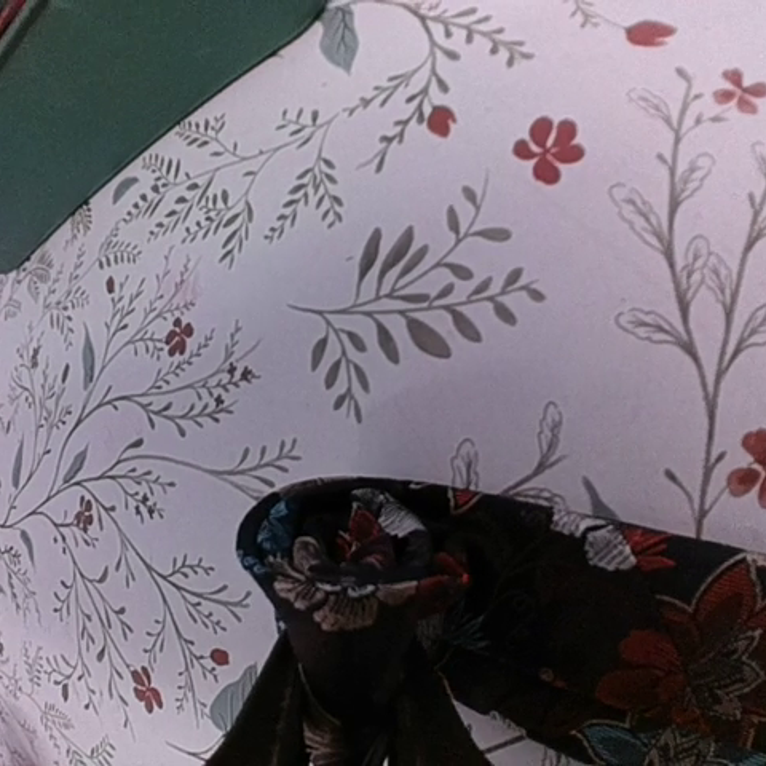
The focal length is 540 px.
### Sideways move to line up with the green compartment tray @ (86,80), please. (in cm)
left: 9.6 centimeters

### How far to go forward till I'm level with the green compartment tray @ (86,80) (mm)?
130 millimeters

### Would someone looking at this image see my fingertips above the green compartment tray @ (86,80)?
no

